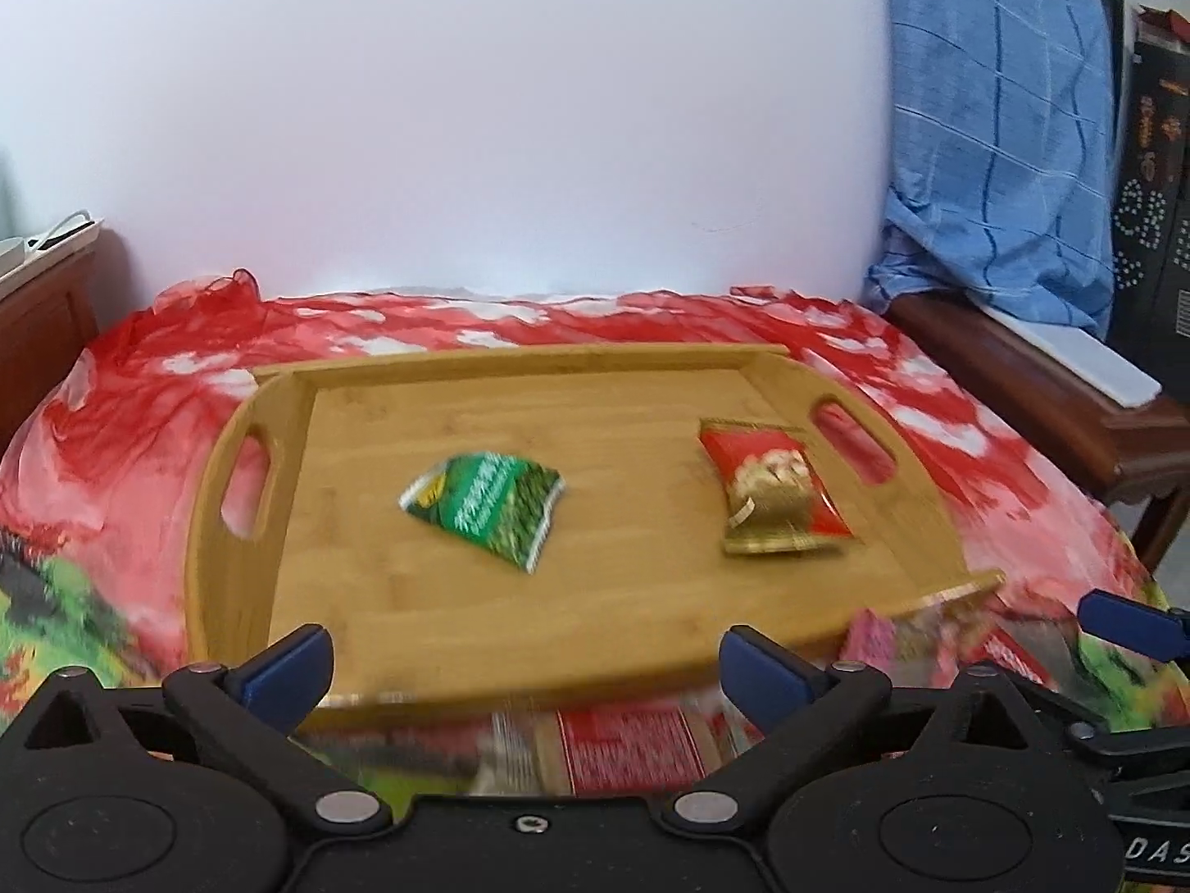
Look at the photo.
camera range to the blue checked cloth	51cm
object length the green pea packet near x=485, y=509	6cm
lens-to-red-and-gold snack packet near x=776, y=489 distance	26cm
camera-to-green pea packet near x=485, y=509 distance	26cm
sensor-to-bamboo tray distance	35cm
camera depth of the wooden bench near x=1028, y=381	45cm
